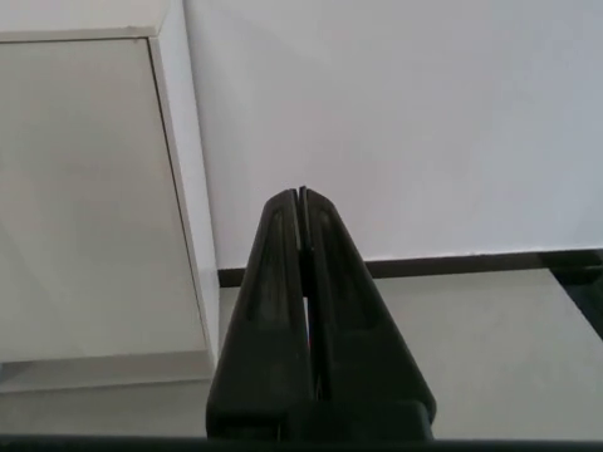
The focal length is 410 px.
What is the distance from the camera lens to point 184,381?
0.981m

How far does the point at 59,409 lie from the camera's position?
0.907 metres

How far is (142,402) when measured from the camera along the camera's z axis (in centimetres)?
93.1

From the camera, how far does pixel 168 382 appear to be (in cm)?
97.4

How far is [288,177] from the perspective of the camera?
1.096m

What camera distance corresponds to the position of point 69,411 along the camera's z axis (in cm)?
90.9
